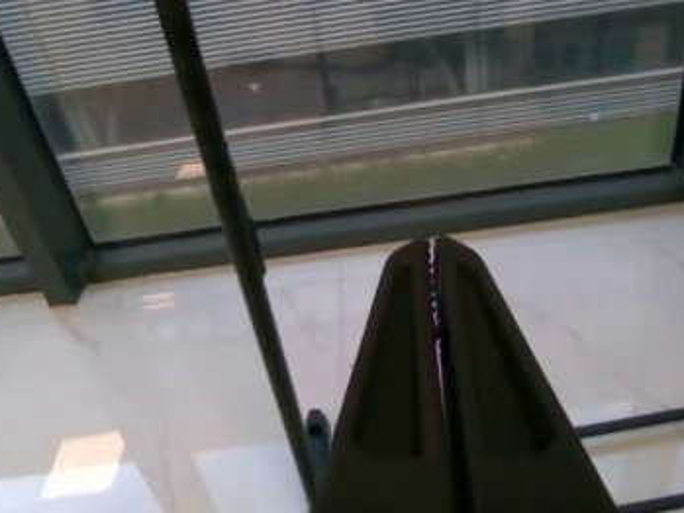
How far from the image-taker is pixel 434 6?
1.35 m

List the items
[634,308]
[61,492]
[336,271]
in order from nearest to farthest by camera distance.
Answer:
[61,492], [634,308], [336,271]

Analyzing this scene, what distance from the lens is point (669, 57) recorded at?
4.710 feet

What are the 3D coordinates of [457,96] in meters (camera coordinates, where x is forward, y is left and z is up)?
(1.458, -0.263, 0.362)

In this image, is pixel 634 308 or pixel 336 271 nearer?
pixel 634 308

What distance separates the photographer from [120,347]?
134.2 cm

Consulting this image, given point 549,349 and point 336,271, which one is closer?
point 549,349

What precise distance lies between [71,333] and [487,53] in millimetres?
1092

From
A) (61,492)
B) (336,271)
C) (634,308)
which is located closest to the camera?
(61,492)

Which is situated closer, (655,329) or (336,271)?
(655,329)

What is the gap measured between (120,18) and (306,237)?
0.61 meters

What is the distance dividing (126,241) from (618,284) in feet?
3.76

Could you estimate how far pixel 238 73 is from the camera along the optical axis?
1.41m

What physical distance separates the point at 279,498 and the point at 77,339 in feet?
2.11

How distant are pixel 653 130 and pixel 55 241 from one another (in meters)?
1.42

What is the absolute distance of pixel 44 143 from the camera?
1447mm

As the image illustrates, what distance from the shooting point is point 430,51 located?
140.1cm

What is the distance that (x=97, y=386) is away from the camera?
4.109 ft

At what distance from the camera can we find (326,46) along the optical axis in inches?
54.45

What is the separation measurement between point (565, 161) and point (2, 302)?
1392 millimetres

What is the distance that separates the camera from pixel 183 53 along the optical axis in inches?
17.60

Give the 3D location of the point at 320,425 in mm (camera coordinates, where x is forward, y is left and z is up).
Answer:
(1038, 35, -278)

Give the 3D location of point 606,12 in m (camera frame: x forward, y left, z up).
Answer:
(1.375, -0.574, 0.529)
